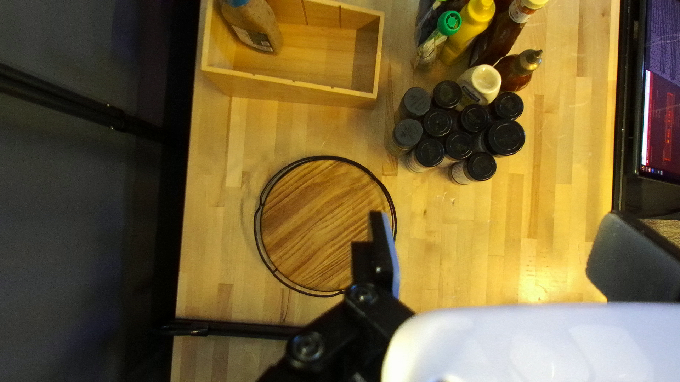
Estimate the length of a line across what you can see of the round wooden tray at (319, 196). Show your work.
Physical size ≈ 24.5 cm
Edge pixels: (272, 272), (367, 169)
Size in pixels = √((367 − 272)² + (272 − 169)²) = 140 px
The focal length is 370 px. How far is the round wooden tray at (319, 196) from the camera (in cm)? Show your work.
Depth = focal length × physical size / size in pixels = 370 × 24.5 / 140 = 64.8 cm
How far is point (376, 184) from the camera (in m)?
0.647
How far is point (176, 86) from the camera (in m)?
0.916
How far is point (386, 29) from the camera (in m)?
0.680
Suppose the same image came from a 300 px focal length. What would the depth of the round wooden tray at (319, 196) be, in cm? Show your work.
Depth = focal length × physical size / size in pixels = 300 × 24.5 / 140 = 52.5 cm
